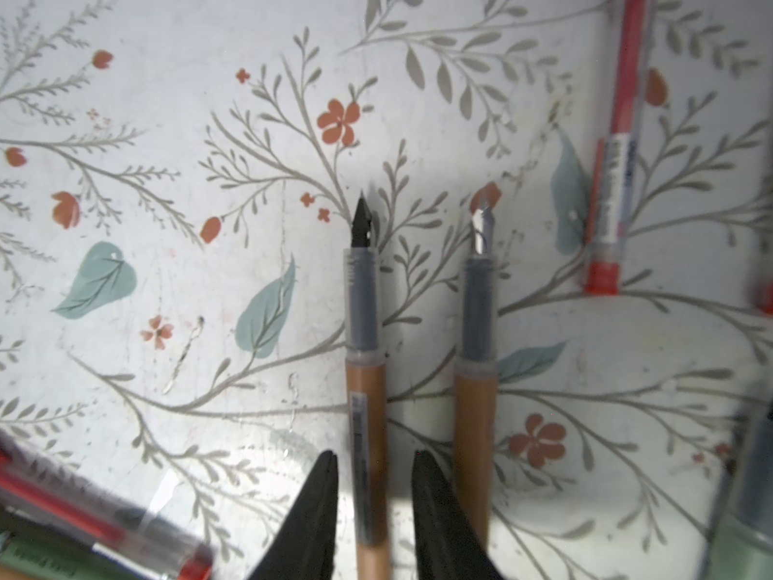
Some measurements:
**Along the approach vector, what's the offset from the TCP to the silver nib at (x=483, y=234)? Report lengths in millimetres. Tell me briefly.**
About 28 mm, forward only.

**how far left right up down to get on the silver nib at (x=483, y=234)
Report lengths in millimetres. Tell me briefly.**
Translate 29 mm right and 58 mm up.

**For alignment with the pale-green uncapped pen at (x=766, y=483), is a rightward move of the end effector required?**
yes

